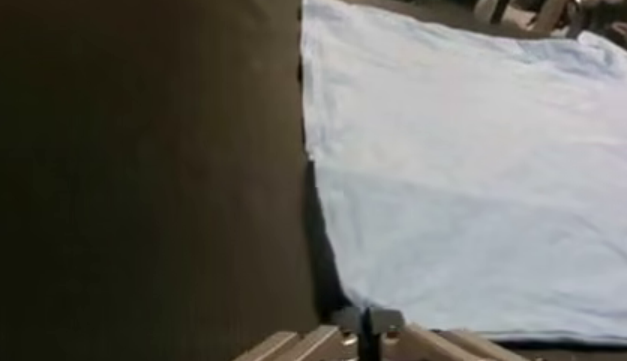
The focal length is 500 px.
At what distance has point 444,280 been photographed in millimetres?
262

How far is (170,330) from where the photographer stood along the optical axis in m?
0.213

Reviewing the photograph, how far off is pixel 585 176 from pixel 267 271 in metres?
0.276

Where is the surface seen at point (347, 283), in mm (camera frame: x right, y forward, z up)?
(17, 246, -52)

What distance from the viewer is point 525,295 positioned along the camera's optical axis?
26.1 centimetres

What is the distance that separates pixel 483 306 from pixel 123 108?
25.5 centimetres

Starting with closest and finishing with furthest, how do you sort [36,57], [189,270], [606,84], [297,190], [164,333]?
[164,333] → [189,270] → [297,190] → [36,57] → [606,84]

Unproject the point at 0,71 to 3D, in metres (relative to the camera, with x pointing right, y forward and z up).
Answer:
(-0.203, 0.334, 0.071)

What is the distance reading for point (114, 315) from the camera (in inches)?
8.40

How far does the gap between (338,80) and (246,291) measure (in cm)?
23.5

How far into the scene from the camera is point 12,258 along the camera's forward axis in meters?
0.226

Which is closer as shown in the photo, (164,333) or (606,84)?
(164,333)

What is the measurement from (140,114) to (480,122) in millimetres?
267

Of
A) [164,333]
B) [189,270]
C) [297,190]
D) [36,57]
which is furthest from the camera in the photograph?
[36,57]

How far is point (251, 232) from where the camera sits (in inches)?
10.49

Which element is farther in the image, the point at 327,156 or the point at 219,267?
the point at 327,156

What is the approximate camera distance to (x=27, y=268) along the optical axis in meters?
0.223

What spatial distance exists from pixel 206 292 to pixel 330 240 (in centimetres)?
7.3

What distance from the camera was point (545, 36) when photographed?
0.647m

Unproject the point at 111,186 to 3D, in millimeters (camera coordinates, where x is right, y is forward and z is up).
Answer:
(-109, 273, -4)

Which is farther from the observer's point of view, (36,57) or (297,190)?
(36,57)

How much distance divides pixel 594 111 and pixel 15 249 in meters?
0.501

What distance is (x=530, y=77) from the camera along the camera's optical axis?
511 millimetres
